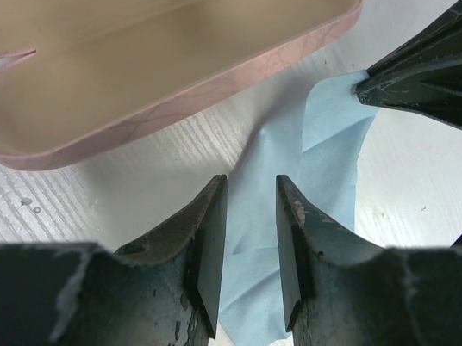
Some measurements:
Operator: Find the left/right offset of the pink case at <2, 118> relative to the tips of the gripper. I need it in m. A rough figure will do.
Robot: 0.08 meters to the left.
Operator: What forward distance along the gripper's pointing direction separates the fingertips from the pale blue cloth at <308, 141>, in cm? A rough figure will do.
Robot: ~4 centimeters.
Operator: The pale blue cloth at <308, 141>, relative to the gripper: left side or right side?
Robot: Right.
